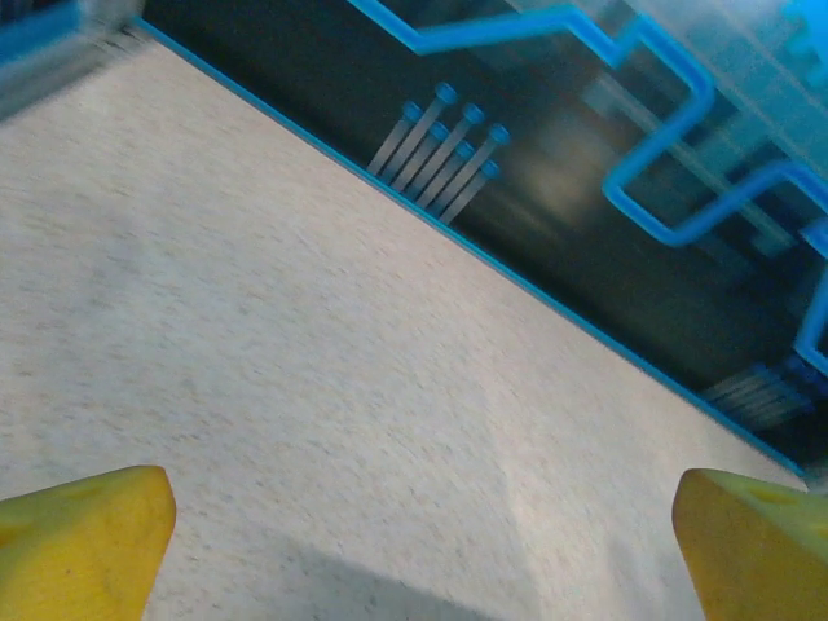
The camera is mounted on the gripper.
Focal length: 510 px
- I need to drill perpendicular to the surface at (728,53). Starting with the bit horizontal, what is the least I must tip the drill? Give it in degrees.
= 1
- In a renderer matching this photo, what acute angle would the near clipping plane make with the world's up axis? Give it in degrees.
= 42
